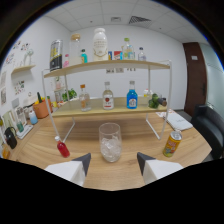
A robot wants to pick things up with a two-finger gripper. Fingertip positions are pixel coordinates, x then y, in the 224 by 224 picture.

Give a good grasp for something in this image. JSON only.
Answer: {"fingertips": [[54, 146], [65, 142]]}

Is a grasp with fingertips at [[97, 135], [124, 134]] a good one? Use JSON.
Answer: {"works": true}

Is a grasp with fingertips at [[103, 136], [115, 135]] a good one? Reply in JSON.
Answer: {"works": false, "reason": "too_narrow"}

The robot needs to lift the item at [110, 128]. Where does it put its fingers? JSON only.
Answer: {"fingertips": [[95, 137], [124, 135]]}

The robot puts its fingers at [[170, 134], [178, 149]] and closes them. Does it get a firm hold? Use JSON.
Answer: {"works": true}

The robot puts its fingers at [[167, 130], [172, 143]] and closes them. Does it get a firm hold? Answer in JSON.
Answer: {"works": false, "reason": "finger_hits_object"}

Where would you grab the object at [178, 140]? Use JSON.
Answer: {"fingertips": [[164, 143], [181, 139]]}

